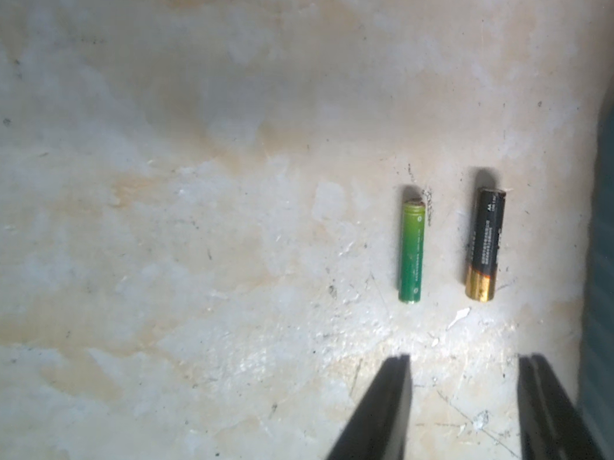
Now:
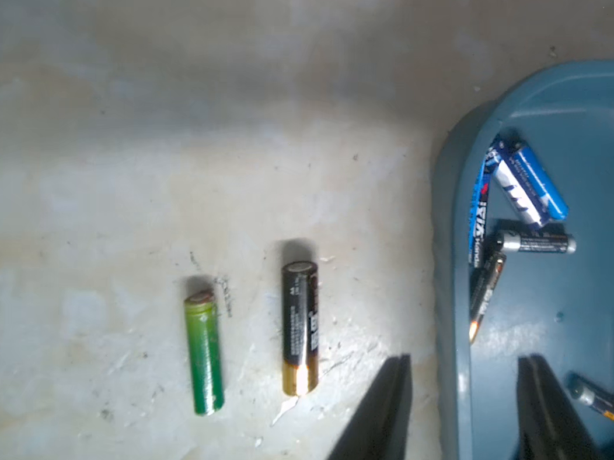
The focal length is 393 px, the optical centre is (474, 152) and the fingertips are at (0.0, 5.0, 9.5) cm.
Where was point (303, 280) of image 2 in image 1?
[498, 199]
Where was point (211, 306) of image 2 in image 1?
[422, 210]
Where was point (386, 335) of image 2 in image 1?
[544, 268]
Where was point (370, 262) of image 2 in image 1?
[539, 199]
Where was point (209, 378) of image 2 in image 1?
[417, 271]
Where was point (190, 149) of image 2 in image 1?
[420, 78]
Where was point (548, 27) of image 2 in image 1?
out of view
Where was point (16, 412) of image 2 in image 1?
[273, 272]
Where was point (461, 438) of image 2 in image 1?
out of view
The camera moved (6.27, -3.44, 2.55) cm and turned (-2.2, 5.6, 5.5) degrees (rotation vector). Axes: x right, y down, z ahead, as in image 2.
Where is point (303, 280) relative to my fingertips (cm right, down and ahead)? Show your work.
In image 1: (498, 199)
Lens distortion: small
Without the rotation = (498, 199) rotated by (2.2, -5.6, -5.5) degrees = (463, 183)
Shift in x = 463 - 303 = 160 px
Pixels from centre = 463 - 474 = -11 px
Depth = (focal length × move right - pixels from centre × move ahead) / shift = (393 × 6.27 - (-11) × 2.55) / 160 = (2464.11 - (-28.05)) / 160 = 2492.16 / 160 = 15.6 cm
Right of the camera ≈ -6.8 cm
Down from the camera ≈ 4.7 cm
Offset = (right, down, depth) - fingertips = (-6.8, 4.7, 15.6) - (0.0, 5.0, 9.5) = (-6.8, -0.3, 6.1) cm
Would closing now pinch that exact spot? no
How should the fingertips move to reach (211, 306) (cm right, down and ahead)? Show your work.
In image 1: (422, 210)
Lens distortion: small
Without the rotation = (422, 210) rotated by (2.2, -5.6, -5.5) degrees = (388, 202)
Shift in x = 388 - 211 = 177 px
Pixels from centre = 388 - 474 = -86 px
Depth = (focal length × move right - pixels from centre × move ahead) / shift = (393 × 6.27 - (-86) × 2.55) / 177 = (2464.11 - (-219.3)) / 177 = 2683.41 / 177 = 15.2 cm
Right of the camera ≈ -10.2 cm
Down from the camera ≈ 5.5 cm
Offset = (right, down, depth) - fingertips = (-10.2, 5.5, 15.2) - (0.0, 5.0, 9.5) = (-10.2, 0.5, 5.7) cm
Would closing now pinch that exact spot? no
